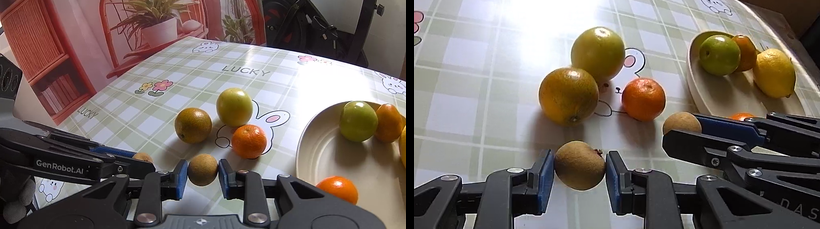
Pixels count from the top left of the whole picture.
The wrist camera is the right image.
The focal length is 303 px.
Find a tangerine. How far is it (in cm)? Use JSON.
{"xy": [643, 98], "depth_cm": 23.2}
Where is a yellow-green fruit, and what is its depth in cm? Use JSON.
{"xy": [598, 53], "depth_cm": 23.4}
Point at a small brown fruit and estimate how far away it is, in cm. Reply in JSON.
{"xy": [580, 165], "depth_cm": 13.7}
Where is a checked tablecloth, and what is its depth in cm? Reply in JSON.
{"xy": [422, 75], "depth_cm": 21.0}
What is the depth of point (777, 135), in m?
0.167
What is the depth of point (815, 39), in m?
0.559
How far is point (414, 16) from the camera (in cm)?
24.4
